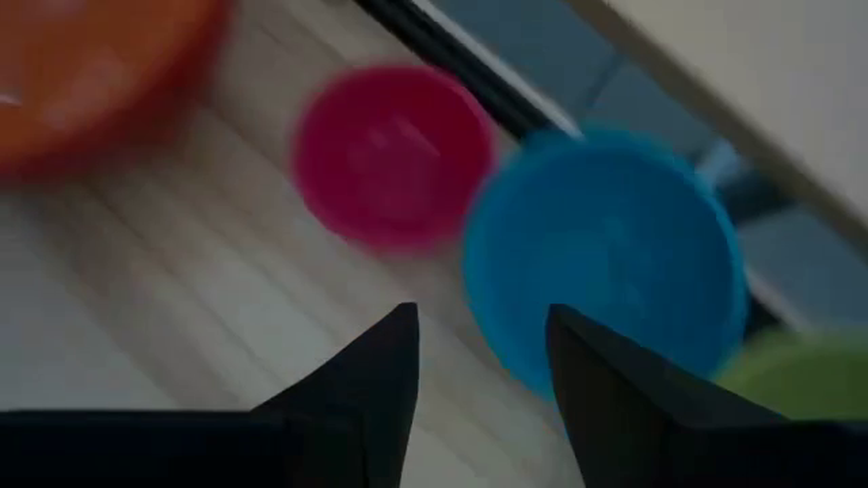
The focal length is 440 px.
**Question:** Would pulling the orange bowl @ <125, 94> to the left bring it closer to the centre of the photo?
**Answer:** no

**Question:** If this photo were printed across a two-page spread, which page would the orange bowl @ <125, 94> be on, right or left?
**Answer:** left

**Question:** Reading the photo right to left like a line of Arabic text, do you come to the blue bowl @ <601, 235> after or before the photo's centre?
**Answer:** before

